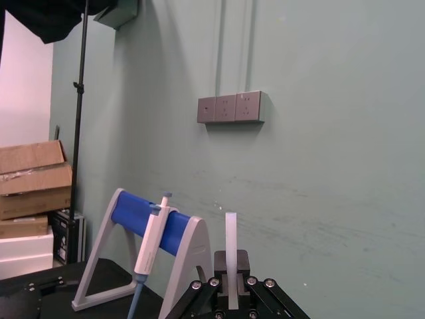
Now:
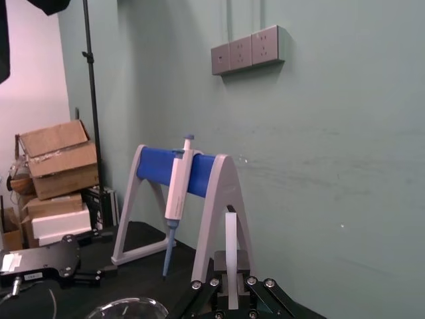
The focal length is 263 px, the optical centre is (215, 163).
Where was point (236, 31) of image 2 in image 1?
[223, 87]
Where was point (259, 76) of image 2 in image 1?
[240, 131]
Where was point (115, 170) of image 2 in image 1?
[88, 195]
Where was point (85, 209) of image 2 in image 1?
[50, 233]
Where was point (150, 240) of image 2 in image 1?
[116, 283]
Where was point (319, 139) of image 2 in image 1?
[290, 199]
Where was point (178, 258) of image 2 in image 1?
[145, 306]
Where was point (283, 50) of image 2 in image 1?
[264, 113]
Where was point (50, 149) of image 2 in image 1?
[23, 167]
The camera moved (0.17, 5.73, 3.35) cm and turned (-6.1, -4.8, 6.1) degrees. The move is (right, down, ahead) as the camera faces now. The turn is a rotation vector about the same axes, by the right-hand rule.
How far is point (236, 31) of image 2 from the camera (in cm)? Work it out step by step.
Same point in image 1: (223, 87)
Lens distortion: small
With the camera's turn undone = (223, 87) rotated by (6.1, 4.8, -6.1) degrees = (236, 54)
Parallax in y = 54 - 31 = 23 px
Pixels from centre = 54 - 163 = -109 px
Depth = (focal length × move down - pixels from centre × move ahead) / parallax = (263 × 5.73 - (-109) × 3.35) / 23 = (1506.99 - (-365.15)) / 23 = 1872.14 / 23 = 81.4 cm
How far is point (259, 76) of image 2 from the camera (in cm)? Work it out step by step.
Same point in image 1: (240, 131)
Lens distortion: small
With the camera's turn undone = (240, 131) rotated by (6.1, 4.8, -6.1) degrees = (258, 98)
Parallax in y = 98 - 76 = 22 px
Pixels from centre = 98 - 163 = -65 px
Depth = (focal length × move down - pixels from centre × move ahead) / parallax = (263 × 5.73 - (-65) × 3.35) / 22 = (1506.99 - (-217.75)) / 22 = 1724.74 / 22 = 78.4 cm
